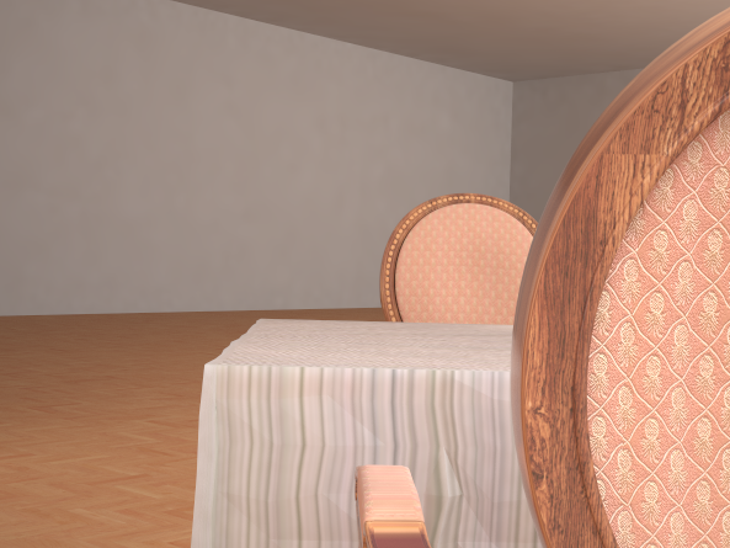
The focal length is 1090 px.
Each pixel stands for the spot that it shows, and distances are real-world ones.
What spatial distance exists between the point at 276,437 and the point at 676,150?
645 millimetres

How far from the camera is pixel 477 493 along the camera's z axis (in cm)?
105

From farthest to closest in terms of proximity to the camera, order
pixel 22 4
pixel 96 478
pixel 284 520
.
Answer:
pixel 22 4
pixel 96 478
pixel 284 520

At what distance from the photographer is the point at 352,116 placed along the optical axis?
16.6m

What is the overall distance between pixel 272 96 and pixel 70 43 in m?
3.20

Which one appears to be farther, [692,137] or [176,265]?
[176,265]

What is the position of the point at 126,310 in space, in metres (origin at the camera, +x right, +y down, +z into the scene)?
(-2.98, 0.46, 13.74)

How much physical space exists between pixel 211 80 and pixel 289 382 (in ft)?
45.8

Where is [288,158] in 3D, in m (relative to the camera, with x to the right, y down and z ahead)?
(-1.09, -1.65, 15.65)

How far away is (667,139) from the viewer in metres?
0.48

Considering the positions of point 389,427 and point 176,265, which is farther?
point 176,265

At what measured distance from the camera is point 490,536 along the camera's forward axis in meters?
1.06

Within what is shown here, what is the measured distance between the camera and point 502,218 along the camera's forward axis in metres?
2.33

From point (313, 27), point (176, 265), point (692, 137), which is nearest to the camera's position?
point (692, 137)

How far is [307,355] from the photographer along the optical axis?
118cm

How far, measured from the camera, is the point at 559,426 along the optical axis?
0.51 m

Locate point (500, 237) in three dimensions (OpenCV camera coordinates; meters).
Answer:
(0.29, -0.08, 2.31)

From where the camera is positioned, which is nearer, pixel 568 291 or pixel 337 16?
pixel 568 291

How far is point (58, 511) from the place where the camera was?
329cm

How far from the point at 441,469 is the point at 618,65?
1739 cm

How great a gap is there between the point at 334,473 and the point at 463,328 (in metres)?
0.70

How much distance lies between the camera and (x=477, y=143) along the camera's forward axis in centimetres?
1883

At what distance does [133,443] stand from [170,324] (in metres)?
7.45
